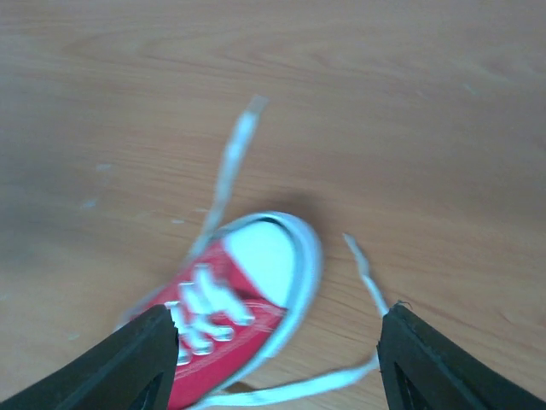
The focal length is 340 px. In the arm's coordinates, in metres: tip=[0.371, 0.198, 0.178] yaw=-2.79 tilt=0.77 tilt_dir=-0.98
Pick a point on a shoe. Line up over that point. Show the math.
Shoe: at (241, 292)
Where the gripper would land: (328, 313)
Gap right in the picture: about -0.054 m
Gap up in the picture: about 0.013 m
Picture right, in the arm's axes = (cos(yaw), sin(yaw)) = (cos(-2.79), sin(-2.79)) = (-0.939, -0.344)
Picture up, in the arm's axes = (-sin(yaw), cos(yaw)) = (0.344, -0.939)
Move = gap right * picture right + gap up * picture up = -0.054 * (-0.939, -0.344) + 0.013 * (0.344, -0.939) = (0.055, 0.006) m
New position = tip + move = (0.371, 0.198) + (0.055, 0.006) = (0.426, 0.204) m
Distance to move = sqrt(0.055^2 + 0.006^2) = 0.055 m
Lined up to begin with (within 0.02 m)? 0.055 >= 0.02, so no
